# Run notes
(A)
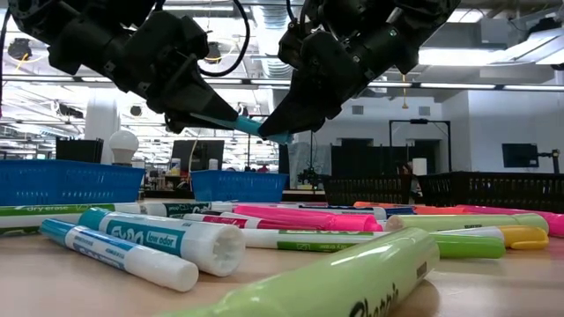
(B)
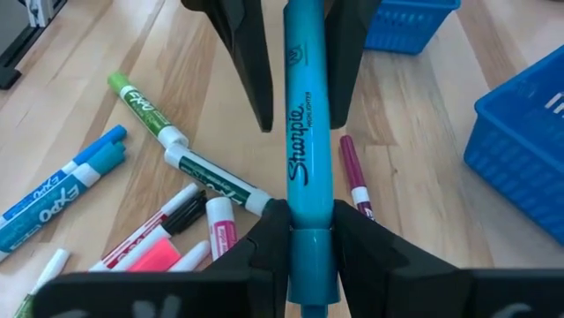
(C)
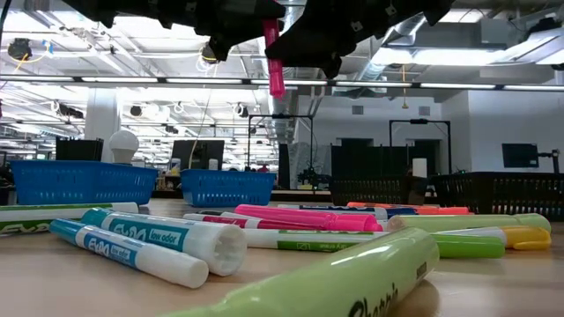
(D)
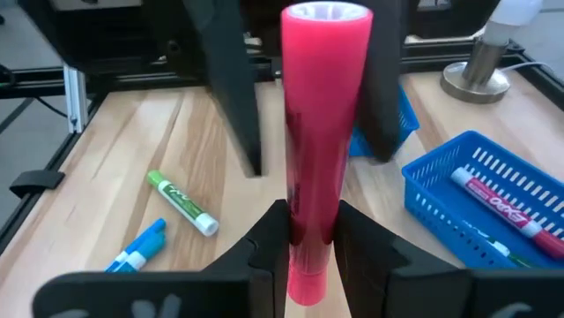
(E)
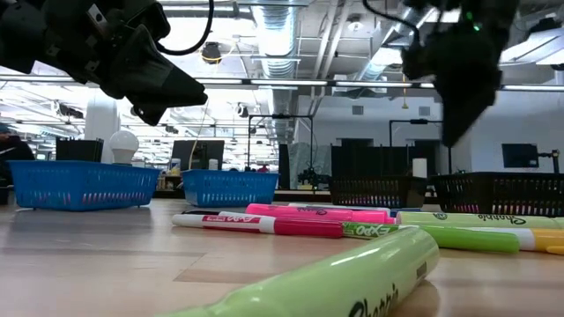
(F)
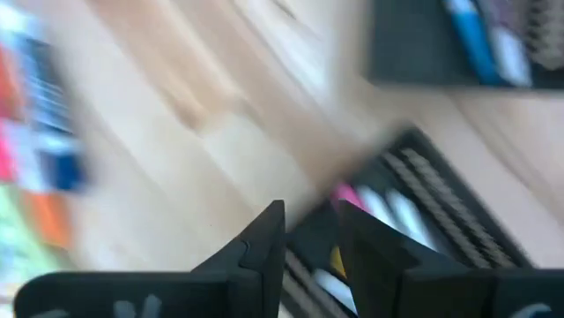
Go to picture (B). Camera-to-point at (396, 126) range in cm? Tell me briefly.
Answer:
The depth of the point at (396, 126) is 24 cm.
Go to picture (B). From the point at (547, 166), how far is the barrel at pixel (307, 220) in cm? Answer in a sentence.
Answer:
The estimated distance from the barrel at pixel (307, 220) to the point at (547, 166) is 15 cm.
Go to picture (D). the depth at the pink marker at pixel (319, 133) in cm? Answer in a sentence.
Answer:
From where the picture was taken, the pink marker at pixel (319, 133) is about 7 cm away.
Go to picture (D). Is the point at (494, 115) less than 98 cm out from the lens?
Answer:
Yep
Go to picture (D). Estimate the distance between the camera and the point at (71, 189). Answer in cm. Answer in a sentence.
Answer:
The camera is separated from the point at (71, 189) by 36 cm.
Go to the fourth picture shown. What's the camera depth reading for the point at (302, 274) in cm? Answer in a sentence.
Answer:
The estimated depth of the point at (302, 274) from the camera is 10 cm.
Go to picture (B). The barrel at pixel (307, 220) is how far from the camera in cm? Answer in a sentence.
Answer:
The distance between the camera and the barrel at pixel (307, 220) comes out to 9 cm.
